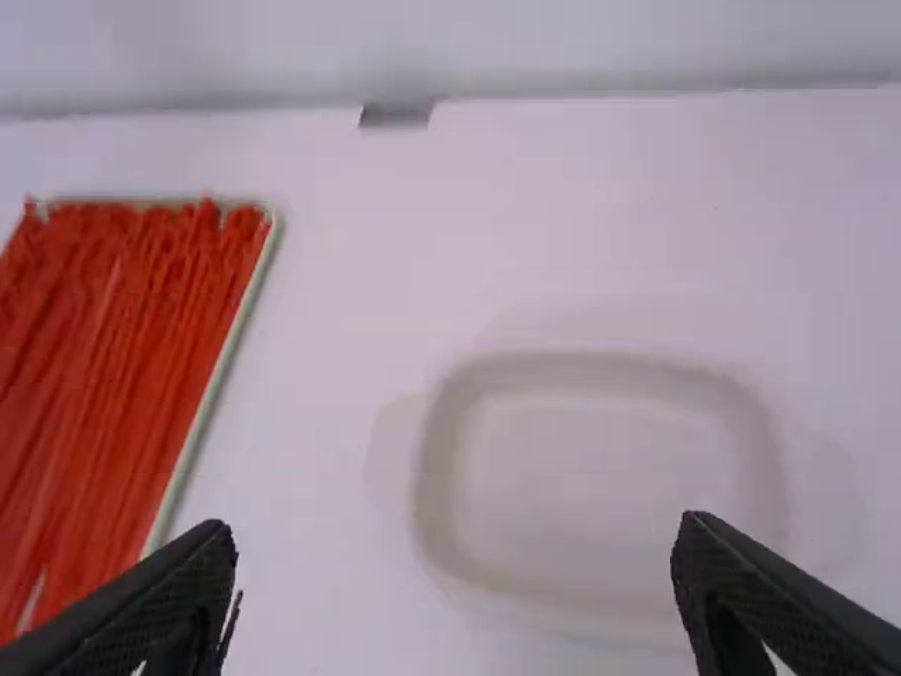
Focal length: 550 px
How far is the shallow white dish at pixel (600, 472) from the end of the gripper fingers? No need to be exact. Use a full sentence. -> The gap from the gripper tips to the shallow white dish at pixel (600, 472) is around 235 mm.
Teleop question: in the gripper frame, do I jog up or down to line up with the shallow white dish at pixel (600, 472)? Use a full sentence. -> For pointing at the shallow white dish at pixel (600, 472), the required vertical shift in the end effector's frame is down.
